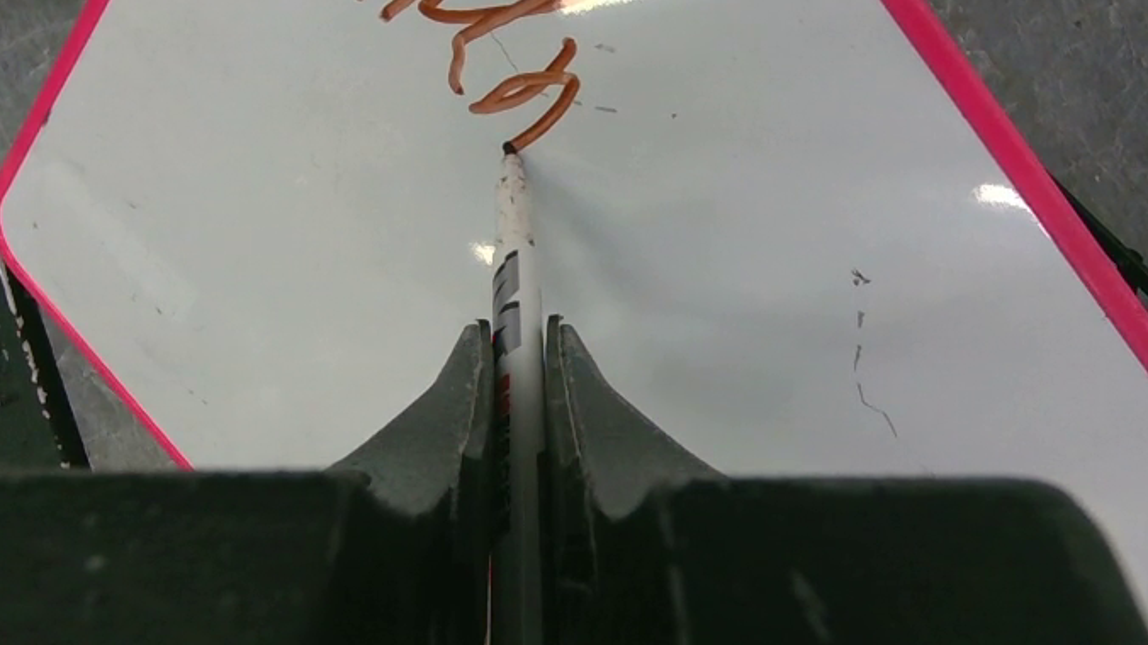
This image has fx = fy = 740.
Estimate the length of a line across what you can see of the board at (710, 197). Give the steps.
Physical size ~ 28.9 cm
Edge pixels: (55, 71), (1119, 276)
Size in the image = sqrt((1119 - 55)**2 + (276 - 71)**2) = 1084 px
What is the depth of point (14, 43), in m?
0.311
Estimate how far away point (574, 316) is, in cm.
18.8
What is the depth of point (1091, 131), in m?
0.372
